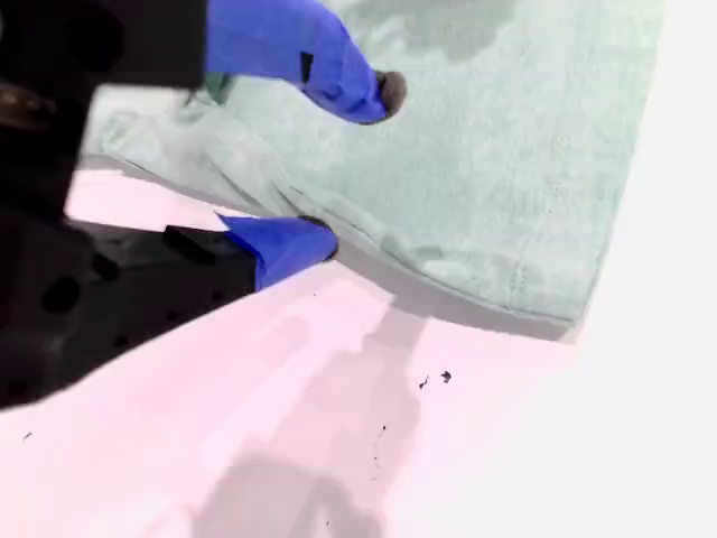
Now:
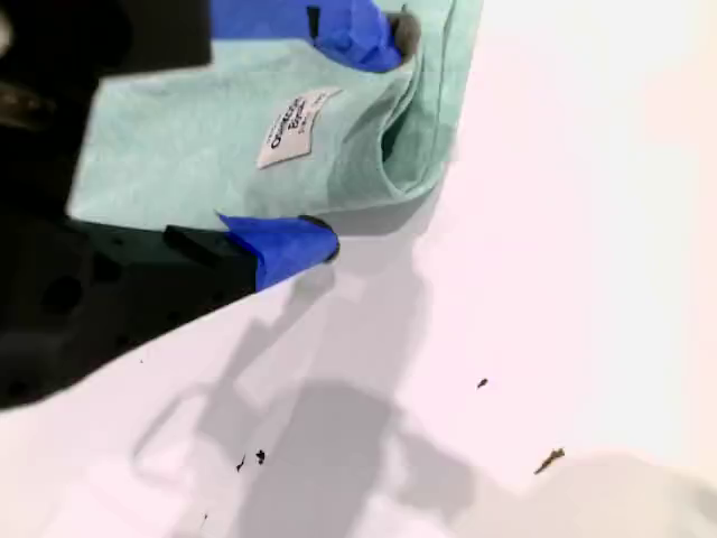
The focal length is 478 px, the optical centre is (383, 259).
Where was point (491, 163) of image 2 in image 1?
[679, 152]
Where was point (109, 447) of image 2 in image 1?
[264, 378]
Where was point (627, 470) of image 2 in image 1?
out of view
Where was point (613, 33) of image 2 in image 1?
out of view
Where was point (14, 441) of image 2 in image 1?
[152, 373]
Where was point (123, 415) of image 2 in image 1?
[282, 350]
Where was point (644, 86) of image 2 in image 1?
out of view
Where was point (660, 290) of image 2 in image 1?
out of view
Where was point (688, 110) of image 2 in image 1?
out of view
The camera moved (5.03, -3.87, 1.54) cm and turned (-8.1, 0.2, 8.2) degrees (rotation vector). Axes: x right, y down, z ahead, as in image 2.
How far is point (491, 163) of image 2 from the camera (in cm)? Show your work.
Match in image 1: (679, 152)
Lens distortion: too large to triangulate
Depth ≈ 11.9 cm
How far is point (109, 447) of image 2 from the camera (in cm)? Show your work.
Match in image 1: (264, 378)
Lens distortion: too large to triangulate
Depth ≈ 15.6 cm
